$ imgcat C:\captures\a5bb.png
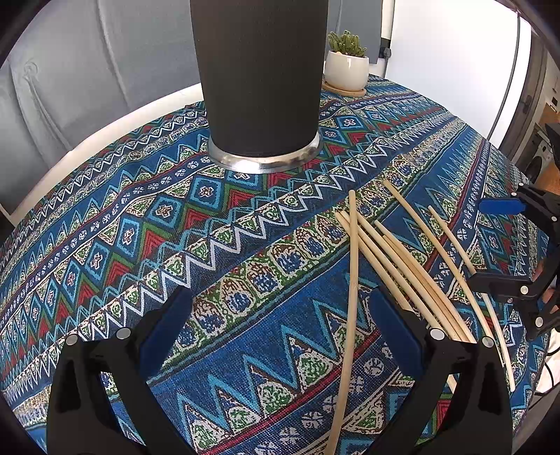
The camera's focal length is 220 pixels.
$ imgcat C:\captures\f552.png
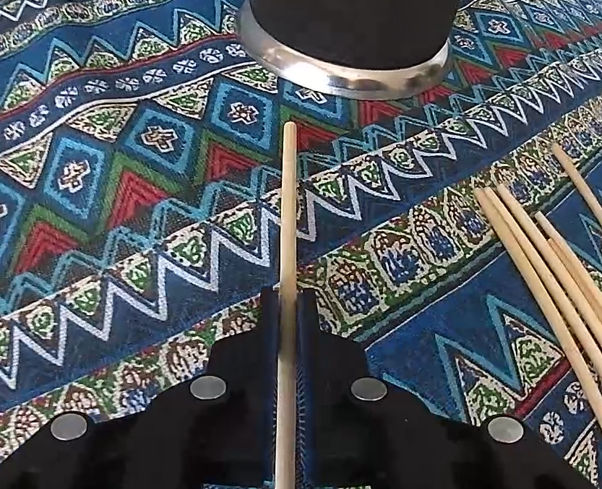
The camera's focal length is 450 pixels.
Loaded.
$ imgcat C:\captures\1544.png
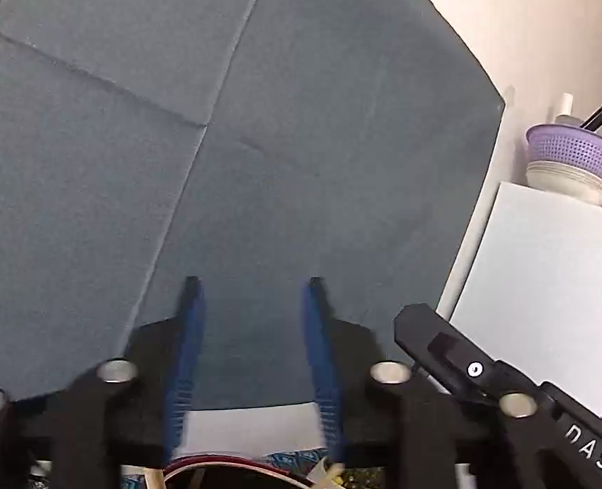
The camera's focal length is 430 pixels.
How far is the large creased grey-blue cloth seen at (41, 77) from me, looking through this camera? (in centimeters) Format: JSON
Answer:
{"result_cm": 26.0}
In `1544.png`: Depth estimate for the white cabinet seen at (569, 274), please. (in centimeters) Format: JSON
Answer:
{"result_cm": 71.0}
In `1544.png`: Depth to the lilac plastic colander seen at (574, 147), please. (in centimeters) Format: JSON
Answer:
{"result_cm": 70.2}
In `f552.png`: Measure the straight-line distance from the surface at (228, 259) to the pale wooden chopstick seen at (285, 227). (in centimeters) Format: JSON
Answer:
{"result_cm": 2.2}
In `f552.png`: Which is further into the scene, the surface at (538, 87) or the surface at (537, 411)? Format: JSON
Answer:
{"result": "surface at (538, 87)"}
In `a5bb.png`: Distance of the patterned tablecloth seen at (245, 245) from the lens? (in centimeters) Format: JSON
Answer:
{"result_cm": 13.4}
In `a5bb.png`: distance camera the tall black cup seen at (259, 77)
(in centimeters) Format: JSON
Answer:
{"result_cm": 11.8}
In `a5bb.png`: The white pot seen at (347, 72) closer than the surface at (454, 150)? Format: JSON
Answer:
{"result": false}
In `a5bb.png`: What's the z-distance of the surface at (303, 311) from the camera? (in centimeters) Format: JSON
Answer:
{"result_cm": 11.0}
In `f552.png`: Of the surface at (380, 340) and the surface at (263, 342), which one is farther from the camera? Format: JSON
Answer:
{"result": "surface at (380, 340)"}
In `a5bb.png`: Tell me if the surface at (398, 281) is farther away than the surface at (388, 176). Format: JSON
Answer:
{"result": false}
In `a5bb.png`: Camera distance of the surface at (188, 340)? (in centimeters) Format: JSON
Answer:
{"result_cm": 9.8}
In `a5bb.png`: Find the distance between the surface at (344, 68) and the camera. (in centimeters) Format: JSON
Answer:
{"result_cm": 26.9}
